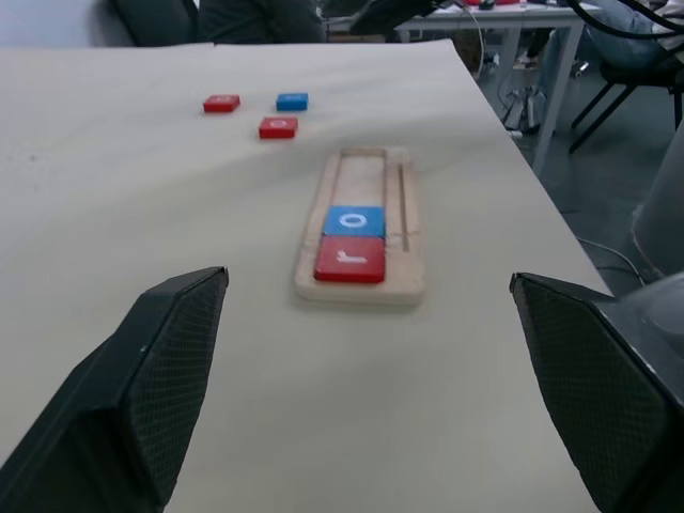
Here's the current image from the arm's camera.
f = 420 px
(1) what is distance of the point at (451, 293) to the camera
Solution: 19.4 cm
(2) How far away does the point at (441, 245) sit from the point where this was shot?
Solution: 22.2 cm
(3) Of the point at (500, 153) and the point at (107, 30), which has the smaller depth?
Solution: the point at (500, 153)
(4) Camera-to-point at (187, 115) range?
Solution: 39.9 cm
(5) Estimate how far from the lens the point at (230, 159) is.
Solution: 31.1 cm
